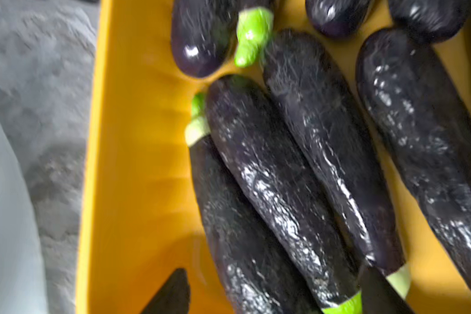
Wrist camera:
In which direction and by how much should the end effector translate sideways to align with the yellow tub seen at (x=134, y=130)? The left/right displacement of the yellow tub seen at (x=134, y=130) relative to the tool tip is 9.0 cm left.
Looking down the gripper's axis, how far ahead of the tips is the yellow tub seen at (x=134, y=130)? The fingertips would draw even with the yellow tub seen at (x=134, y=130) after a forward move of 9.8 cm.
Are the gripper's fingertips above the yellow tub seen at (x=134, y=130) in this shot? No.
